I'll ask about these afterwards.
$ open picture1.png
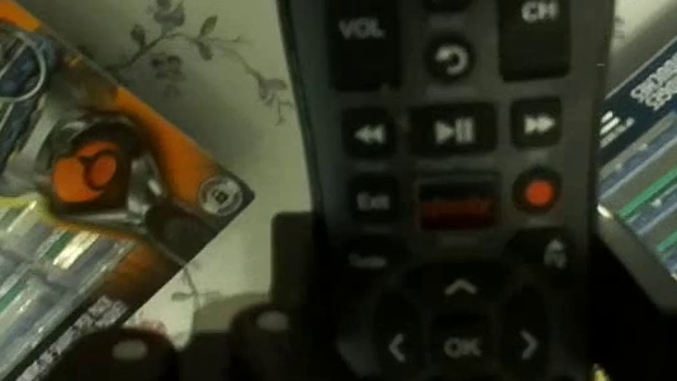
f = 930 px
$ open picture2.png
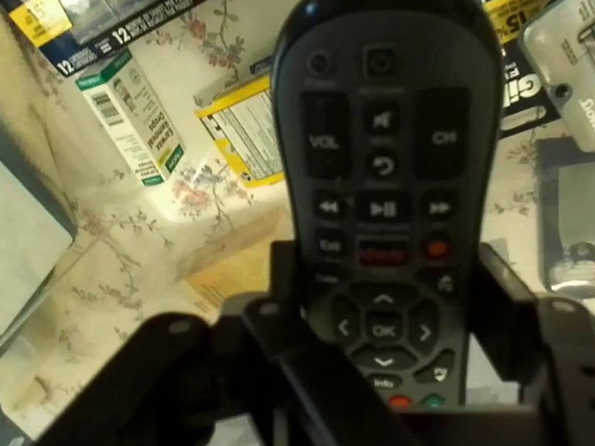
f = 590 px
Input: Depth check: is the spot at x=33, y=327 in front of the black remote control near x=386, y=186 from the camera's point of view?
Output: no
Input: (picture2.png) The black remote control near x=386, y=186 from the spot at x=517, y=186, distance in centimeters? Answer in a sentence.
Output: The direct distance between the black remote control near x=386, y=186 and the spot at x=517, y=186 works out to 36.8 centimeters.
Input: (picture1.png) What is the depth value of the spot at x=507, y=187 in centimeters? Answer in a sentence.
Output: The distance between the lens and the spot at x=507, y=187 is 14.9 centimeters.
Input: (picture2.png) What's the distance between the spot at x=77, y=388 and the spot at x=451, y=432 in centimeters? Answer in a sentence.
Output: The segment joining the spot at x=77, y=388 and the spot at x=451, y=432 has a length of 72.3 centimeters.
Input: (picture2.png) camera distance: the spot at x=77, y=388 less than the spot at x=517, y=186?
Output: no
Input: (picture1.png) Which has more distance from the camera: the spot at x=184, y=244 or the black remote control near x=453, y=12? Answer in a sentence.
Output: When the black remote control near x=453, y=12 and the spot at x=184, y=244 are compared by camera distance, the farther is the spot at x=184, y=244.
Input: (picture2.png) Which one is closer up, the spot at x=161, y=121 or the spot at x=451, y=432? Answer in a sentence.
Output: Between the spot at x=451, y=432 and the spot at x=161, y=121, the nearer to the camera turns out to be the spot at x=451, y=432.
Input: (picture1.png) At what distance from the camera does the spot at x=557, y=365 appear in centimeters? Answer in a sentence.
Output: The z-distance from the camera to the spot at x=557, y=365 is 16.1 centimeters.
